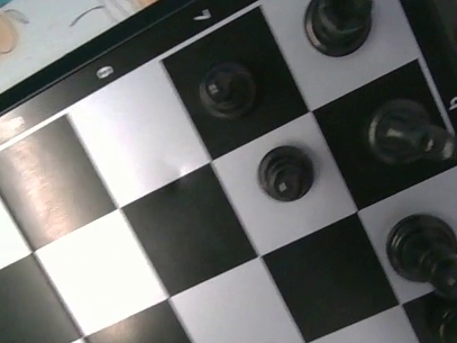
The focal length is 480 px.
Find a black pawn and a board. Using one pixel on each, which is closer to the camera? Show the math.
Black pawn: pixel (284, 171), depth ≈ 12.7 cm
Board: pixel (66, 252), depth ≈ 15.1 cm
Compare the depths: 12.7 < 15.1
Closer to the camera: black pawn
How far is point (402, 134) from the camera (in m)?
0.110
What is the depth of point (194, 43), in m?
0.133
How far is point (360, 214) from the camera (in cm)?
14.0
